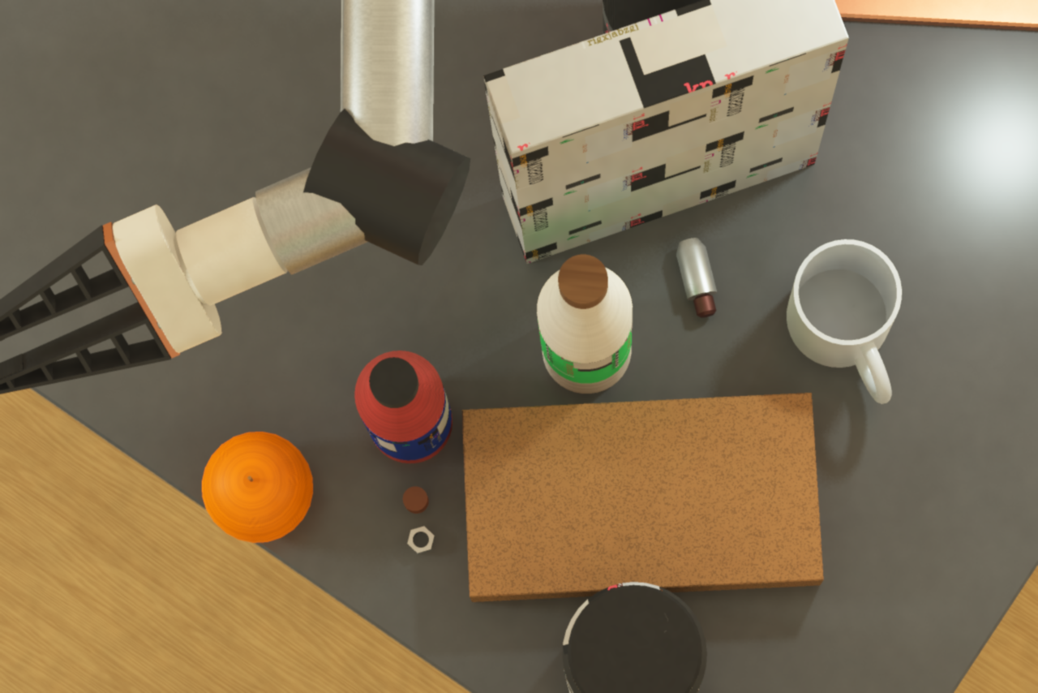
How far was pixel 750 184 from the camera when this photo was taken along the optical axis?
78.67 inches

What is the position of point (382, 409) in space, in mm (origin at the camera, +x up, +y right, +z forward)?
(-39, -86, 1847)

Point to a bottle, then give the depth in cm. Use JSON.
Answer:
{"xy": [585, 325], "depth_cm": 181.4}

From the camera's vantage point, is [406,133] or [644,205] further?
[644,205]

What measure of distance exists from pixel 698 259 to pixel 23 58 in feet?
1.601

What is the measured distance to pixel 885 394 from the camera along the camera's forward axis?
191.6cm

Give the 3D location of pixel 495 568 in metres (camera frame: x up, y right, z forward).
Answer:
(-0.145, -0.015, 1.928)

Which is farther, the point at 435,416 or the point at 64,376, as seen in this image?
the point at 435,416

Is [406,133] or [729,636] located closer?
[406,133]

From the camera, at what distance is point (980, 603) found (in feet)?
6.390

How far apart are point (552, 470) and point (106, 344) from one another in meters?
0.318

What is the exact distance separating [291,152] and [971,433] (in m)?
0.498

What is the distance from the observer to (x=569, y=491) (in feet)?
6.352

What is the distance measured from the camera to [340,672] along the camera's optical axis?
2693 mm

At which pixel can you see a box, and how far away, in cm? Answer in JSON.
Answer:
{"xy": [662, 116], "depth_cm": 173.9}

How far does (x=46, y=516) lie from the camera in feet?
8.950

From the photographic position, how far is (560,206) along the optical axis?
73.69 inches

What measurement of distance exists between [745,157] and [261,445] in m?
0.367

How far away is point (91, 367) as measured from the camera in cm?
171.8
